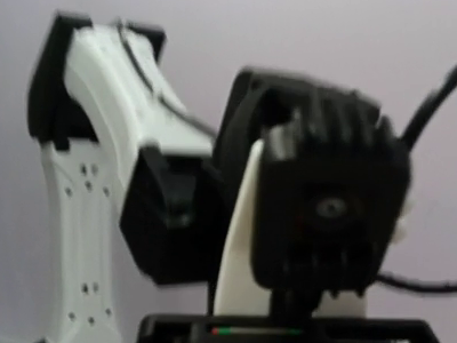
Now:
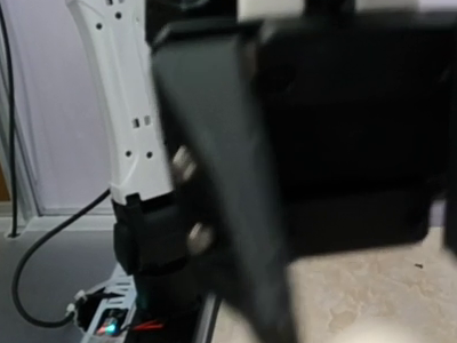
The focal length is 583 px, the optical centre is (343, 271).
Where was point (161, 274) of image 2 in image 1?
out of view
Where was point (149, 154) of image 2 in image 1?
[90, 320]
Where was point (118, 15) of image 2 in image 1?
[88, 184]
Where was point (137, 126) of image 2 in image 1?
[85, 291]
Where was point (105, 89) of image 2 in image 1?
[63, 253]
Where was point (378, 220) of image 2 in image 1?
moved
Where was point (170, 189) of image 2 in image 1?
out of view
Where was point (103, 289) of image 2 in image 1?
out of view
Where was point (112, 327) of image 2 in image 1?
out of view
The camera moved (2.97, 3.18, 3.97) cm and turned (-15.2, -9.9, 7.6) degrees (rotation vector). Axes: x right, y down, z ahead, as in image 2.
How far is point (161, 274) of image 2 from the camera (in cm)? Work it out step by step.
Same point in image 1: out of view, so can't triangulate
Estimated depth ≈ 55.0 cm
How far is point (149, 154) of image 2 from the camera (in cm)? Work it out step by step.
Same point in image 1: (90, 320)
Lens distortion: too large to triangulate
Estimated depth ≈ 48.0 cm
